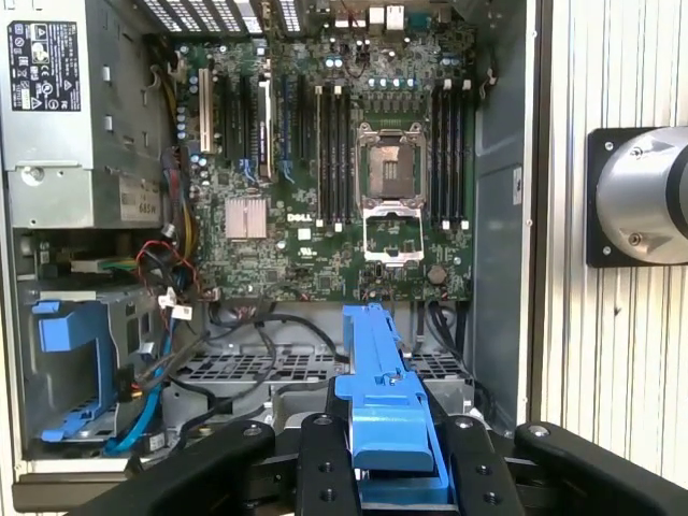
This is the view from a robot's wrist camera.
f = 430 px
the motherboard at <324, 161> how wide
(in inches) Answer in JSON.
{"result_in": 12.3}
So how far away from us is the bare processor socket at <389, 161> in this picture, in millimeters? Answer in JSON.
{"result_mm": 463}
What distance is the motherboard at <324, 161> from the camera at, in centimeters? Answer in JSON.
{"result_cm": 46.2}
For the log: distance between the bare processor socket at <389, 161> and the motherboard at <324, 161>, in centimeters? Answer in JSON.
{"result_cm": 7.1}
